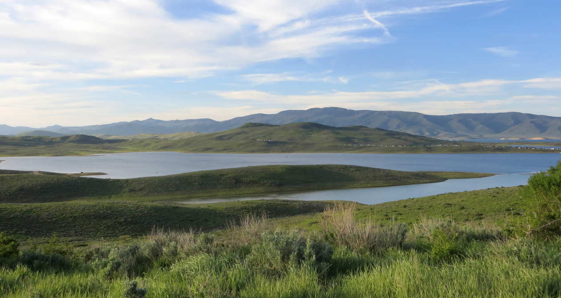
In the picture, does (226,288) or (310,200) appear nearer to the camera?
(226,288)

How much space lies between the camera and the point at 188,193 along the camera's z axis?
52.3 metres

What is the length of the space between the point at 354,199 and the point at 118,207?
30445 millimetres

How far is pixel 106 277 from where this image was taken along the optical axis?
6559 millimetres

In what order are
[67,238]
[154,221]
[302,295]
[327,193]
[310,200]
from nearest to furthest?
1. [302,295]
2. [67,238]
3. [154,221]
4. [310,200]
5. [327,193]

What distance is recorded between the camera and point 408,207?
30203mm

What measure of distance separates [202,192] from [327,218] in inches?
1753

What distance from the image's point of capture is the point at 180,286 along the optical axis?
16.7ft

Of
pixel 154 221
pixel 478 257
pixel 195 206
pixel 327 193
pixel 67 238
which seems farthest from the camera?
pixel 327 193

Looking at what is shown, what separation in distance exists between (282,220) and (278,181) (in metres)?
29.7

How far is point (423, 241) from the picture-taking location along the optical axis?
29.1 ft

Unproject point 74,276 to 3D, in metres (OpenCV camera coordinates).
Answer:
(-3.73, 2.32, 6.23)

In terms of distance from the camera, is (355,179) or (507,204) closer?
(507,204)

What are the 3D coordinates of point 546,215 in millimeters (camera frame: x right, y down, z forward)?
(6295, 1565, 8141)

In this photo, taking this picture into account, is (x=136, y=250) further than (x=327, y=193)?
No

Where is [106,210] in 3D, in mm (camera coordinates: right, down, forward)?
(-15352, 5406, 30375)

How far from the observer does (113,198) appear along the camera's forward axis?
47.3 metres

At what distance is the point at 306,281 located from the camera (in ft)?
16.6

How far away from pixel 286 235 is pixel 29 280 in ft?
15.2

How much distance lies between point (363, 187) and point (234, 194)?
75.2 feet

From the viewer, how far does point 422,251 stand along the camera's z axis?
789 centimetres

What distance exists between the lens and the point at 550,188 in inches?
347

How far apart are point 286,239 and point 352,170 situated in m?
65.4
